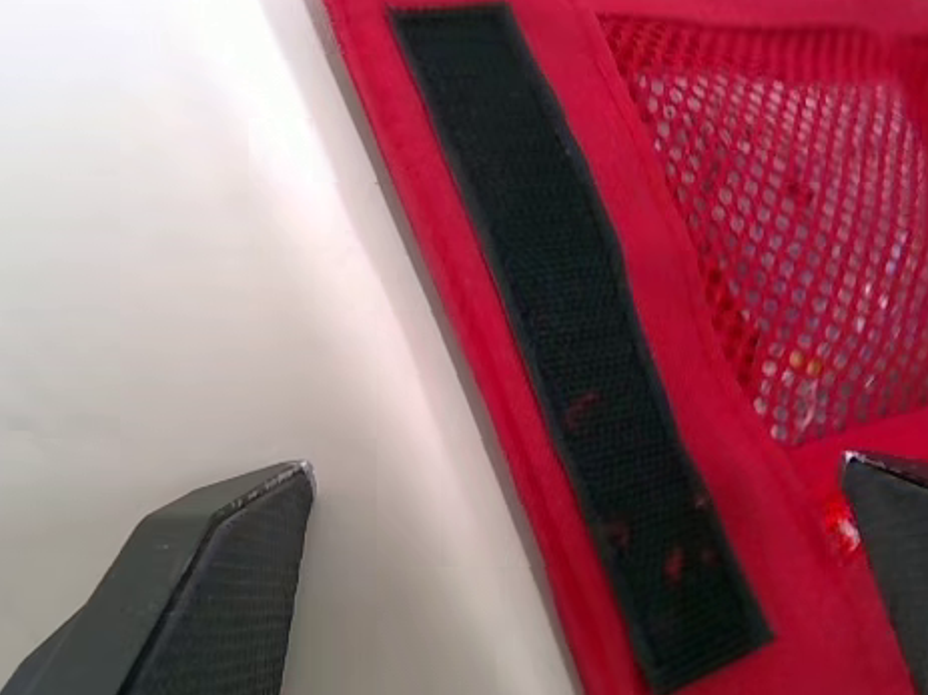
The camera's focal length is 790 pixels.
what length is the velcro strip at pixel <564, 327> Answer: 11.0 centimeters
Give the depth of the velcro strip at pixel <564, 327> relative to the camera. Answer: 11.5 centimeters
